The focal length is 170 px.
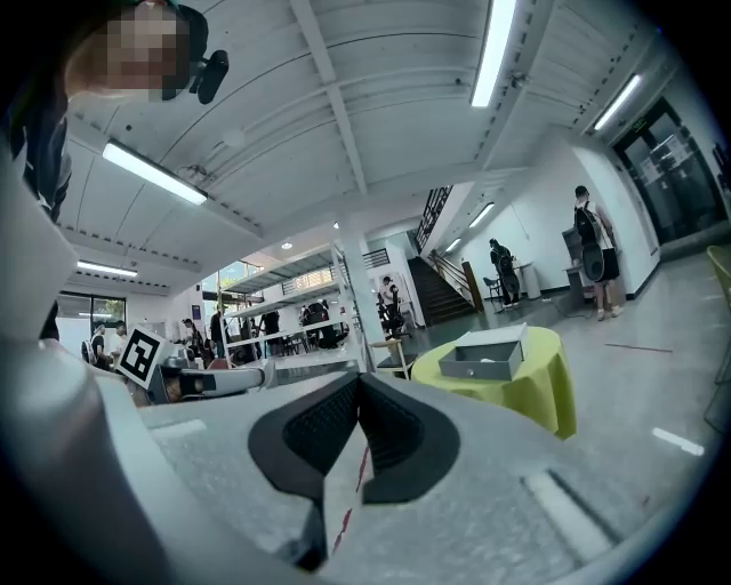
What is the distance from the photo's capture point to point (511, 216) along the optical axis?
313.5cm

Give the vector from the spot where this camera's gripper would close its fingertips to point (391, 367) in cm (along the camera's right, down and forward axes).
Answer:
(30.7, 74.9, 155.9)

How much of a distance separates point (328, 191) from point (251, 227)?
1427mm

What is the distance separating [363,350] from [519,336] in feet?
6.167

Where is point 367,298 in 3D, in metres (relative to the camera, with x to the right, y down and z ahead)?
(0.073, 0.134, 2.319)

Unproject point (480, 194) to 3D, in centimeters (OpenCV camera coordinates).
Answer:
(278.3, -220.9, 331.0)

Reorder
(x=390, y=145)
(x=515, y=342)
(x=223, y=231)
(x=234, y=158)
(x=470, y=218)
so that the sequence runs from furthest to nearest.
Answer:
(x=470, y=218) > (x=223, y=231) > (x=390, y=145) > (x=234, y=158) > (x=515, y=342)

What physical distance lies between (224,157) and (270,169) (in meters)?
0.560

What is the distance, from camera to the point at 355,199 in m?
2.536

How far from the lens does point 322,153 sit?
68.43 inches

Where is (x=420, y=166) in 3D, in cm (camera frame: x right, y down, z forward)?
(91.4, -189.5, 227.6)

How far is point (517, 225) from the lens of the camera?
9.893 ft

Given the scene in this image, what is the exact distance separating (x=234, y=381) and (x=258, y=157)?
2287 millimetres

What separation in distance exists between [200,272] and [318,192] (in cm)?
335.8

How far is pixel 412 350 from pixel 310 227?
2605mm

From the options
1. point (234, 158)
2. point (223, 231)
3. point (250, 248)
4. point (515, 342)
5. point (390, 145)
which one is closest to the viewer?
point (515, 342)

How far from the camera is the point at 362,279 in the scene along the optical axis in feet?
7.783

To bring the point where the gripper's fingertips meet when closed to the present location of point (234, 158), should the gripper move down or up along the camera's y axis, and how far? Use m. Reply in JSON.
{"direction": "up", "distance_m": 1.479}

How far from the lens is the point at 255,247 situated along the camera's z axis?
286.4 cm

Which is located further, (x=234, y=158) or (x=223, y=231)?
(x=223, y=231)

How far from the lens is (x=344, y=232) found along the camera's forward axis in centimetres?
251.5

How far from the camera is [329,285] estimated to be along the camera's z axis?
1961mm

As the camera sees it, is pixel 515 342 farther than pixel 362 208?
No

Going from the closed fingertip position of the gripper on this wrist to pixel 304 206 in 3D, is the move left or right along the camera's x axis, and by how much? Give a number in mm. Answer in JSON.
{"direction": "left", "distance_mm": 938}

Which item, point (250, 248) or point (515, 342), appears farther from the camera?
point (250, 248)

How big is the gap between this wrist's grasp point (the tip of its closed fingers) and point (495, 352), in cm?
60.7

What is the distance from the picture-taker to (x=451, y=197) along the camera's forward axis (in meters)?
3.458
